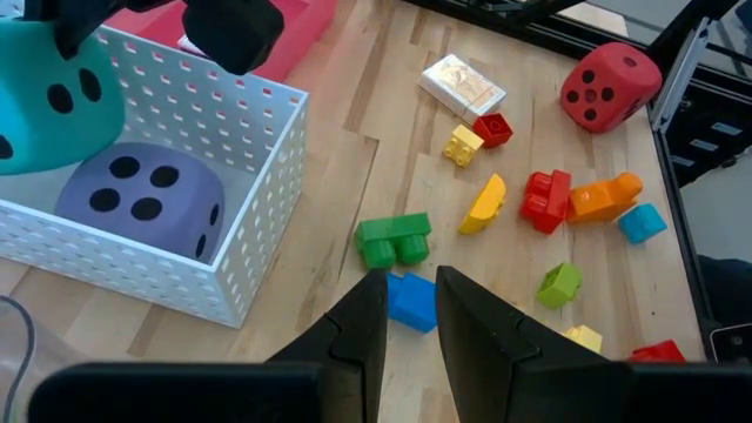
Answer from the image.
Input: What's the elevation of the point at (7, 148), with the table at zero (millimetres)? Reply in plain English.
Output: Measured up from the table, the point at (7, 148) is at 117 mm.
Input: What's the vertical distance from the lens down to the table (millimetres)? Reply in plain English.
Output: The camera is 314 mm above the table.
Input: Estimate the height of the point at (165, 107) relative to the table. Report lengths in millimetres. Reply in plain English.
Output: Measured up from the table, the point at (165, 107) is at 62 mm.
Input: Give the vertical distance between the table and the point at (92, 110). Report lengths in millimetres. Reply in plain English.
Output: The point at (92, 110) is 110 mm above the table.
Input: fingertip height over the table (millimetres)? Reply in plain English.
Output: The tool tip's height over the table is 214 mm.
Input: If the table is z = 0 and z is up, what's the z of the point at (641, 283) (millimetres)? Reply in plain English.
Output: The point at (641, 283) is 0 mm above the table.
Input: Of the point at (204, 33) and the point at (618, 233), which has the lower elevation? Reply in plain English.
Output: The one that's lower is the point at (618, 233).
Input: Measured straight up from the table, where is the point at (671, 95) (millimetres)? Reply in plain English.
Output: Measured up from the table, the point at (671, 95) is at 28 mm.
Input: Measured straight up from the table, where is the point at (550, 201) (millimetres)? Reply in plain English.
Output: The point at (550, 201) is 30 mm above the table.
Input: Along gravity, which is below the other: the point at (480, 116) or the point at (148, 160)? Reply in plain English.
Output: The one that's lower is the point at (480, 116).
